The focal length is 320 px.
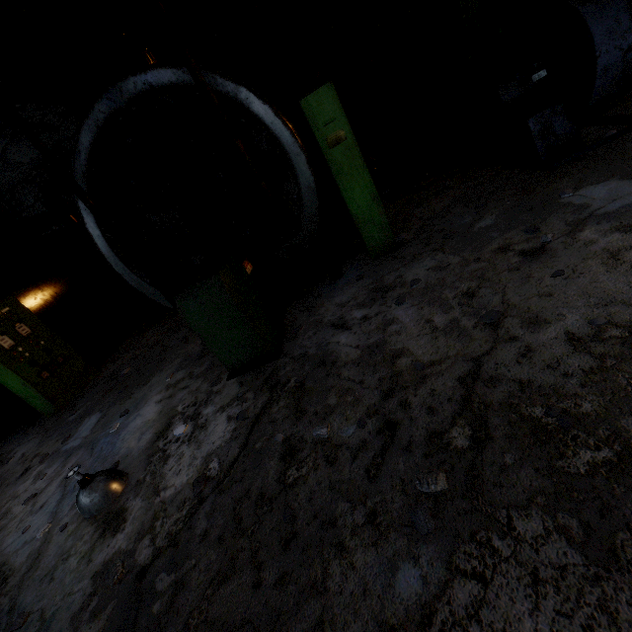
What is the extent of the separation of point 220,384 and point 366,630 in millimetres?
3256

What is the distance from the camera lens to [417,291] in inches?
150

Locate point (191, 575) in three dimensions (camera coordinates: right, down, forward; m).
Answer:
(-0.91, 1.90, 2.31)

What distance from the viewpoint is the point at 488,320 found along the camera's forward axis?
9.33ft

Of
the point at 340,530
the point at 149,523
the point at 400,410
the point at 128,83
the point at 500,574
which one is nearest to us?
the point at 500,574

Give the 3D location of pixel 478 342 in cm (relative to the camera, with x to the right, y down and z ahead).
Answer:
(140, 23, 273)

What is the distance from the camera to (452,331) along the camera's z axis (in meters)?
2.99

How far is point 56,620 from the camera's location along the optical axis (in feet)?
8.46

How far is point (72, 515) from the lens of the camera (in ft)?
11.9

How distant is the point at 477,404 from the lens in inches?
89.7

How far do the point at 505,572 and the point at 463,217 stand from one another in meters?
4.46

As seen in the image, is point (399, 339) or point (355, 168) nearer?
point (399, 339)

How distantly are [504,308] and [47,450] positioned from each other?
7.35 meters

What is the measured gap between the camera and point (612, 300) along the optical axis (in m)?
2.41

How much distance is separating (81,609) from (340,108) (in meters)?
5.73

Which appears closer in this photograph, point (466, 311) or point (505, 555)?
point (505, 555)

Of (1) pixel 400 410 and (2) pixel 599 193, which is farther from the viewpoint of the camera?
(2) pixel 599 193

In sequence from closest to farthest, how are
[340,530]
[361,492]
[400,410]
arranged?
[340,530] → [361,492] → [400,410]

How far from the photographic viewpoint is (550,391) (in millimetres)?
2096

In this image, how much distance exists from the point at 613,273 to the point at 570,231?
90 centimetres

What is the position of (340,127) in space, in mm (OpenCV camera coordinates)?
(322, -2500, 4199)

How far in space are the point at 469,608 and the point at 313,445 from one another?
1.46 metres

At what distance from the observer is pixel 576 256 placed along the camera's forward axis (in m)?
2.98
